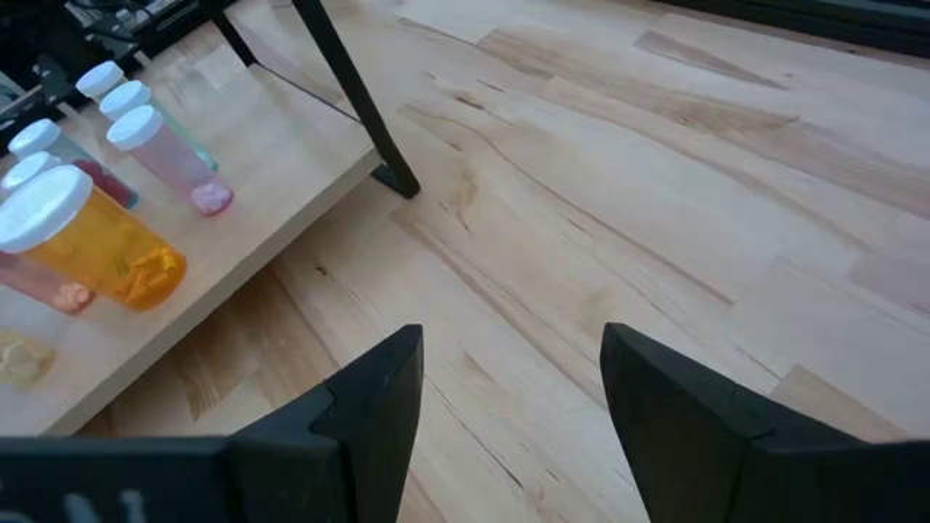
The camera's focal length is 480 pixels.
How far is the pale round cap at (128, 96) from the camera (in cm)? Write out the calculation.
True size ~ 2.6 cm
Endpoints: (102, 111), (146, 87)
Apparent size = sqrt((146 - 102)**2 + (111 - 87)**2) = 50 px
Depth = focal length * true size / apparent size = 480 * 2.6 / 50 = 25.0 cm
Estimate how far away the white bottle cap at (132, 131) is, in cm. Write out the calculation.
True size ~ 2.6 cm
Endpoints: (117, 147), (155, 109)
Apparent size = sqrt((155 - 117)**2 + (147 - 109)**2) = 54 px
Depth = focal length * true size / apparent size = 480 * 2.6 / 54 = 23.1 cm
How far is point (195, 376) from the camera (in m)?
0.27
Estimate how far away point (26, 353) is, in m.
0.25
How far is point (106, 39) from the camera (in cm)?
59.0
